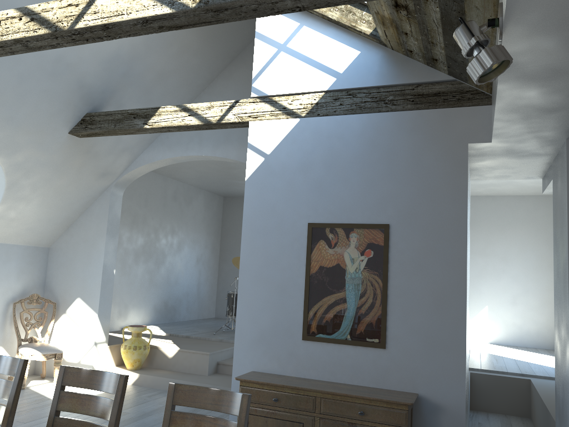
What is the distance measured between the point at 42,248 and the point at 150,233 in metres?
2.53

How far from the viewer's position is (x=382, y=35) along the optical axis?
4254 mm

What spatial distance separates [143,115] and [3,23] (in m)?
2.01

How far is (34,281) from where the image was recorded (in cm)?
702

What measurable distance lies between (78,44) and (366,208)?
8.50 ft

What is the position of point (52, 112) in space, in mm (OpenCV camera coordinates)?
(-2534, -1102, 5383)

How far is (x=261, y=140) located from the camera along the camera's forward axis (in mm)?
4802

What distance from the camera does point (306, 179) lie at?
4579 mm

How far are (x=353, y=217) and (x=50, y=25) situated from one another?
9.01 ft

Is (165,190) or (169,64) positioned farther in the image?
(165,190)

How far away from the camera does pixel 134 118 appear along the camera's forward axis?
543cm

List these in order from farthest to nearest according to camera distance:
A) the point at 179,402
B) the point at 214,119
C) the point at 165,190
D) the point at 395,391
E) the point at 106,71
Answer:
the point at 165,190, the point at 106,71, the point at 214,119, the point at 395,391, the point at 179,402

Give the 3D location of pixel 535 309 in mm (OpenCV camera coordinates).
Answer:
(4810, 1844, 9426)

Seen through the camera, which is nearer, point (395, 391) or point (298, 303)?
point (395, 391)

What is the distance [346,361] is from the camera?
422 cm

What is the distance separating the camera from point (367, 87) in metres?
4.51

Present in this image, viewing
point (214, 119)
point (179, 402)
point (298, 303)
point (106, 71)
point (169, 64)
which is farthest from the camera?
point (169, 64)

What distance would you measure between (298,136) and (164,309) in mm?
6436

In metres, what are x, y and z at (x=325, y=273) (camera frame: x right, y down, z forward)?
(0.36, 0.53, 4.38)

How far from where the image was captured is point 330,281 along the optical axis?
436 centimetres

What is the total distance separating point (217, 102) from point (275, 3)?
2391 mm

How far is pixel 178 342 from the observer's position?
7.64 meters

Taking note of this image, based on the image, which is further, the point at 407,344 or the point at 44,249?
the point at 44,249
